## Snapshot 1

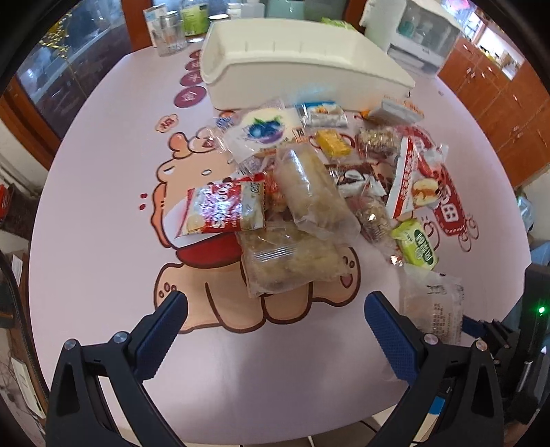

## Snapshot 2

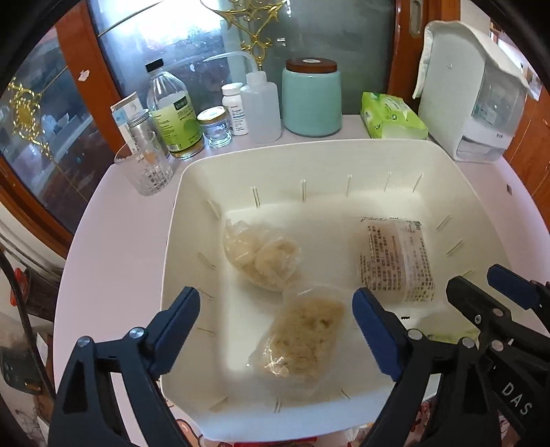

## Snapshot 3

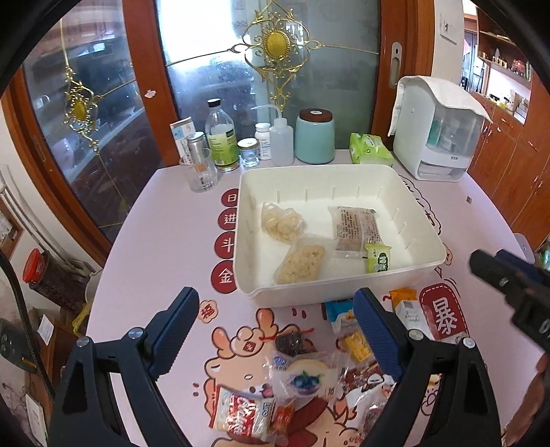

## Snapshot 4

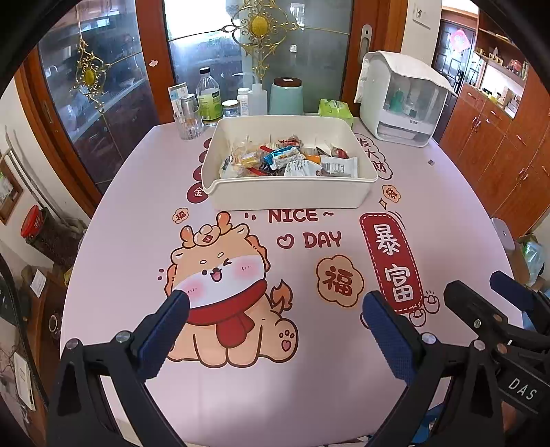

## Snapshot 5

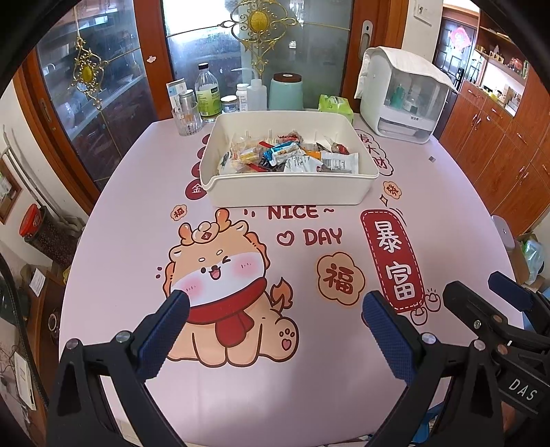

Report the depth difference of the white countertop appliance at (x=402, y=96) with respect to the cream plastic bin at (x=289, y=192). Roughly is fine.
0.09 meters
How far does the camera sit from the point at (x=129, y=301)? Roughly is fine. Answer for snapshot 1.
0.17 meters
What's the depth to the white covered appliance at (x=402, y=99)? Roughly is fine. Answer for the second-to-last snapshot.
0.45 meters
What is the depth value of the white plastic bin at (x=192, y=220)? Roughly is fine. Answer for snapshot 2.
0.20 meters
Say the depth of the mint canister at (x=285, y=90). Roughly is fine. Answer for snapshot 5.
0.52 meters
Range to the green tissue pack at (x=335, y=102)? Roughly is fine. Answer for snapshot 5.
0.53 meters
